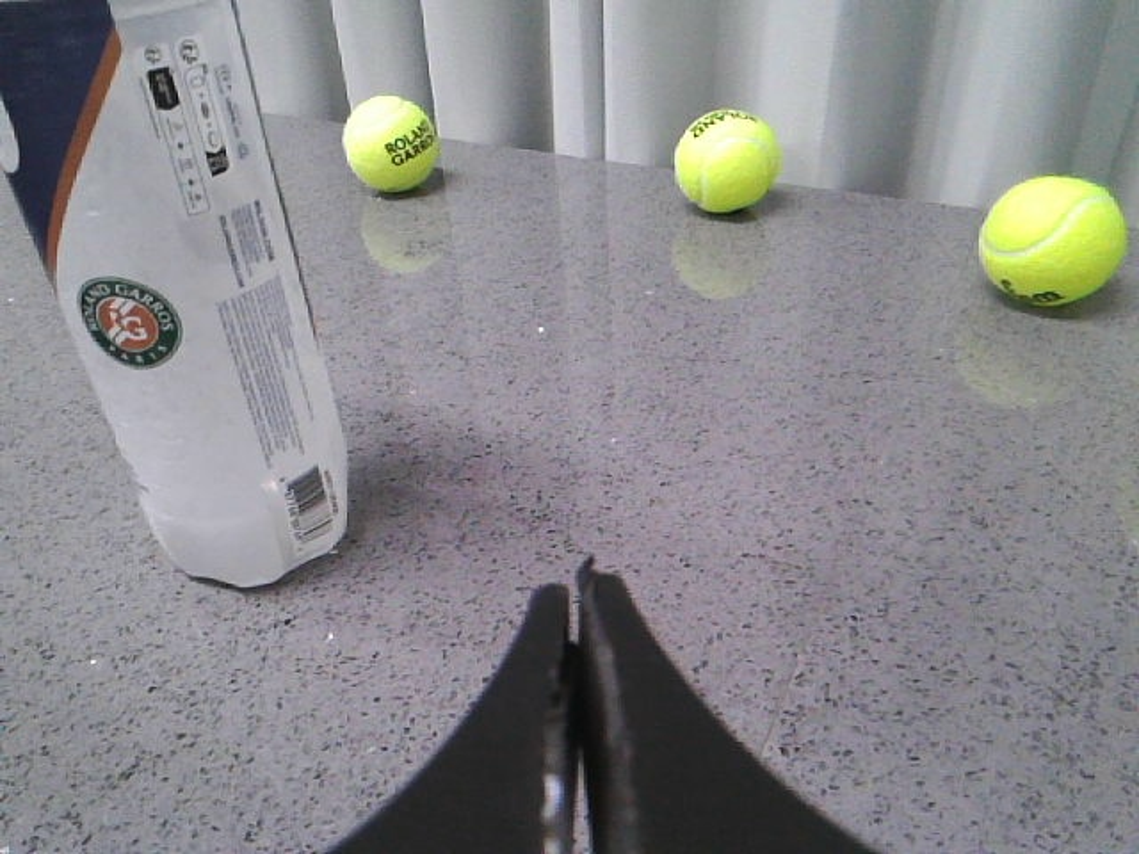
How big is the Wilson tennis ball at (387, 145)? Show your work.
Physical span ≈ 6.7 cm
Edge pixels: (357, 176), (423, 110)
Apparent span = sqrt((423 - 357)^2 + (176 - 110)^2) = 93 px
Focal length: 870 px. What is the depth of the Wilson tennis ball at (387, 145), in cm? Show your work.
Depth = focal length * physical span / apparent span = 870 * 6.7 / 93 = 62.7 cm
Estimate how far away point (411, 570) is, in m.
0.331
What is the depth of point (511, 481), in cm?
37.4
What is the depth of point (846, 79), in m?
0.598
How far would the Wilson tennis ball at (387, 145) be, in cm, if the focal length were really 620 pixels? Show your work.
Depth = focal length * physical span / apparent span = 620 * 6.7 / 93 = 44.7 cm
